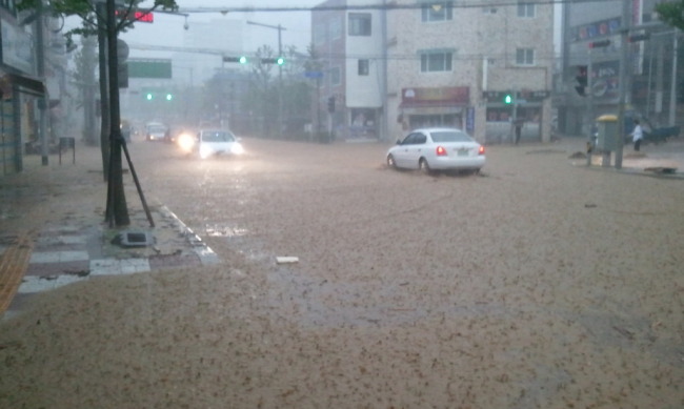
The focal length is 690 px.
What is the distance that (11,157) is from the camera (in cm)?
2247

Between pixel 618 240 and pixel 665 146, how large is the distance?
33.3 meters

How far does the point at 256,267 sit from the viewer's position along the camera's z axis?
8.62 m

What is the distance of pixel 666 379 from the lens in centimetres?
505

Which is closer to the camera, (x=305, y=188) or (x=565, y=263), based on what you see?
(x=565, y=263)

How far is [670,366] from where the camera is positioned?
531cm

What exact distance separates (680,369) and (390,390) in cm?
227

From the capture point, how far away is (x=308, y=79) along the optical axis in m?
66.9

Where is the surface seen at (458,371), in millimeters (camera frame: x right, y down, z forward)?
(863, 1241, 5145)

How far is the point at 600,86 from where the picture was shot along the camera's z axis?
5241 centimetres

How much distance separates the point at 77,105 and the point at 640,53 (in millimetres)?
48660

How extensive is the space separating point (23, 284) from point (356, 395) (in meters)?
4.63

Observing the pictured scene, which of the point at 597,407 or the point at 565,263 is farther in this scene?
the point at 565,263

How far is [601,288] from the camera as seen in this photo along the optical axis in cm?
748

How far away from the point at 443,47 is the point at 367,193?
33.8 m

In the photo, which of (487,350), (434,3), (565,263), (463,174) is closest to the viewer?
(487,350)

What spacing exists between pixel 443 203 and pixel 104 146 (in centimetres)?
839

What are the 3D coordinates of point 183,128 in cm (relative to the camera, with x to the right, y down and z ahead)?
(-1331, -637, 5828)

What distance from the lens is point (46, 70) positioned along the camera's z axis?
38719 mm

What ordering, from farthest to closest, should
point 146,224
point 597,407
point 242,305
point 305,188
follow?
point 305,188, point 146,224, point 242,305, point 597,407

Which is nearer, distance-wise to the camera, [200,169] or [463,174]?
[463,174]

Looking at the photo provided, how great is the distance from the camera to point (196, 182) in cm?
2022

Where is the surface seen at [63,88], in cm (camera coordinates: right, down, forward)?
(-2275, -946, 5669)
